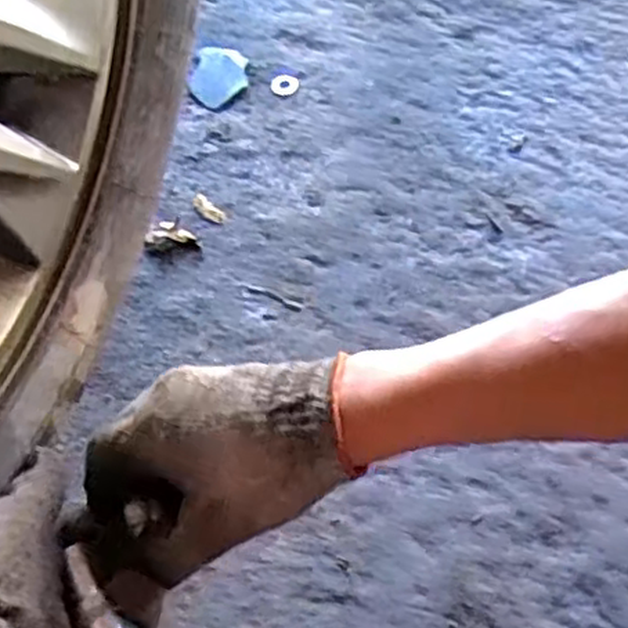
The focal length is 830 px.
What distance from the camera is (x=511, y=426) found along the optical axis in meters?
0.377

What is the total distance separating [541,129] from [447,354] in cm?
44.8

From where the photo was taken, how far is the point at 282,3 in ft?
2.837

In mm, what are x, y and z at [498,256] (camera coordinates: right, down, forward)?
(153, -47, 692)

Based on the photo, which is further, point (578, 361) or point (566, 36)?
point (566, 36)

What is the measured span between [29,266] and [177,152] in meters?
0.351

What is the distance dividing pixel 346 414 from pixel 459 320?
31.0 cm

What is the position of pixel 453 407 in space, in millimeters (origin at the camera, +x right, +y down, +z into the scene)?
(62, 42, 370)

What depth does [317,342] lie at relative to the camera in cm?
65.7

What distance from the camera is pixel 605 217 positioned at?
0.709 meters

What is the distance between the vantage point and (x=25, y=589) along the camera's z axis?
0.364 meters

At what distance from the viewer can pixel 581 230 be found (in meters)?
0.703

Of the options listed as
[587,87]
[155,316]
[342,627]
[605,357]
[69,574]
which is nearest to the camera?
[605,357]

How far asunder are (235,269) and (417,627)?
12.41 inches

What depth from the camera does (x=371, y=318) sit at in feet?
2.176

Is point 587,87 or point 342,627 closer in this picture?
point 342,627

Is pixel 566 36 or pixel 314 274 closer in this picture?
pixel 314 274

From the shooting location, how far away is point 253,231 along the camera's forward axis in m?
0.713

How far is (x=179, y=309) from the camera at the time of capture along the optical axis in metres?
0.677

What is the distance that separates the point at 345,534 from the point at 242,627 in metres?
0.093

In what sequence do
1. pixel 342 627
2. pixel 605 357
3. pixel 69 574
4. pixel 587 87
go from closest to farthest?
1. pixel 605 357
2. pixel 69 574
3. pixel 342 627
4. pixel 587 87

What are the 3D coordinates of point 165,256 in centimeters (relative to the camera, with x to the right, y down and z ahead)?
(-12.5, -4.8, 70.1)

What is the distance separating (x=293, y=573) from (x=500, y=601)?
139 mm
